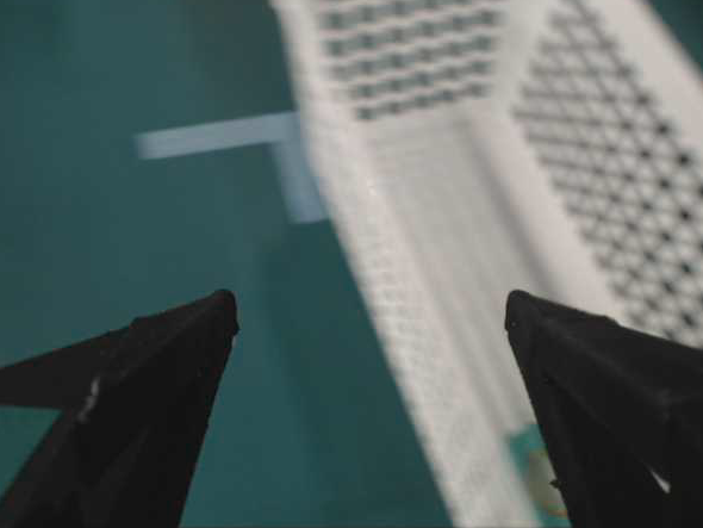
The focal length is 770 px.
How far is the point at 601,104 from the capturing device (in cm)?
34.4

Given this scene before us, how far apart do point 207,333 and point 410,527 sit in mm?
219

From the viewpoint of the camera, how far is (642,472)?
0.394 feet

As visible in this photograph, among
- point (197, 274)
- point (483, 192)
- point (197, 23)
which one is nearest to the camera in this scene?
point (197, 274)

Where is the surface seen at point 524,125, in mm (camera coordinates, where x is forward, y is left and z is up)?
(412, -92, 73)

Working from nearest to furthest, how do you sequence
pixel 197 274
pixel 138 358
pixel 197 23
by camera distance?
pixel 138 358
pixel 197 274
pixel 197 23

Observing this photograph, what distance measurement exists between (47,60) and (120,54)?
0.041 metres

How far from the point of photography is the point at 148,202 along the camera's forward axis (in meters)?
0.398

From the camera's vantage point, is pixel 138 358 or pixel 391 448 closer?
pixel 138 358

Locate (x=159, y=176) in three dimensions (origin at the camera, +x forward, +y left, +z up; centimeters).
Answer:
(40.6, 10.1, 4.5)

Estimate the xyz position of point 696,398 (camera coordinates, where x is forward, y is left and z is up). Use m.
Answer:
(0.091, -0.041, -0.016)

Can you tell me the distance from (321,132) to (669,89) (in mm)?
158

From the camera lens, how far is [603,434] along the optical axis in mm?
126

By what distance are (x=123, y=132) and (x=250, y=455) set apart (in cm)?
19.2

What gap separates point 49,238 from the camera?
1.260ft

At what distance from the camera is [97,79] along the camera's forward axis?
1.433ft

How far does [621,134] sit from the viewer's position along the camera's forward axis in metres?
0.335

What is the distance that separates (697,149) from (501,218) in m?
0.124

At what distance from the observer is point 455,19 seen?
1.237 ft

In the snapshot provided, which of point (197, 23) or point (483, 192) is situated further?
point (197, 23)

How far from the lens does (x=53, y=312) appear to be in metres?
0.365

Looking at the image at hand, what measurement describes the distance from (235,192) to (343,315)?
90mm
